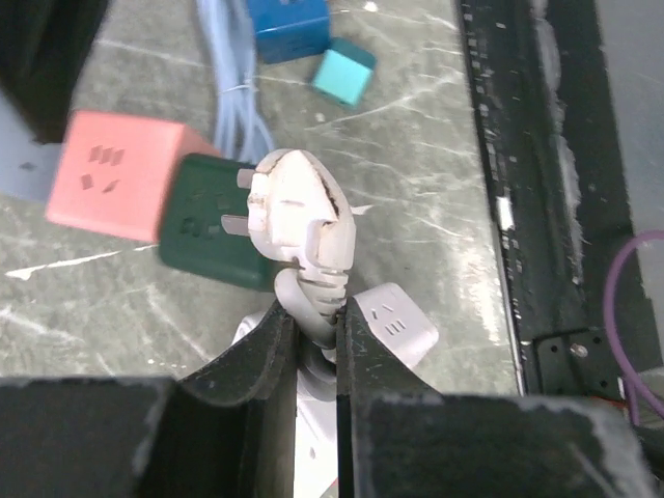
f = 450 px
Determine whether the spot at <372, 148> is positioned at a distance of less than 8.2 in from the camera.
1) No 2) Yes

1

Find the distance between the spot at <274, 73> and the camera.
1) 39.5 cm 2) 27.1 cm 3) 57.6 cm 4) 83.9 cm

1

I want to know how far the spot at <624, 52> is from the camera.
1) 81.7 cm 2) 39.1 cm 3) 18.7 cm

2

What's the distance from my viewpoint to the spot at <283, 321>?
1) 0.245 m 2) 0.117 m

2

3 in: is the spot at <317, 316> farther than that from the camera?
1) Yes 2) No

1

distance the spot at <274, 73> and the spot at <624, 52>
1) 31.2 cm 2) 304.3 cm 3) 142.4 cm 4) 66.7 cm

1

